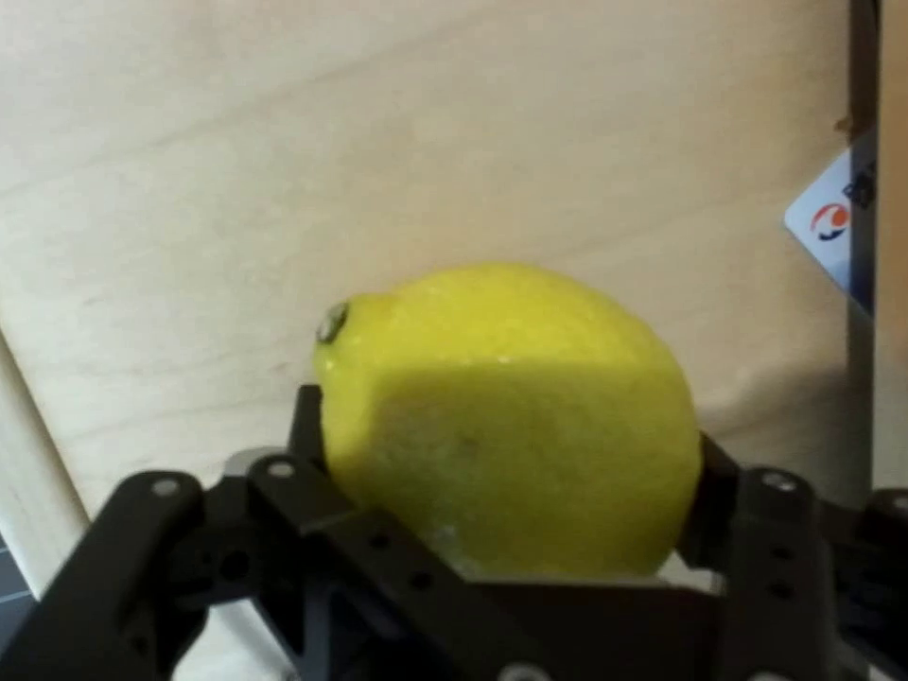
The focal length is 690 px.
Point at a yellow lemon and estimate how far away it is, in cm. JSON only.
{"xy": [510, 422], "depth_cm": 12.3}
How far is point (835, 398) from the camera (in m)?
0.177
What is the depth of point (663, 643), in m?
0.087
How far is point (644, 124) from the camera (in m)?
0.152
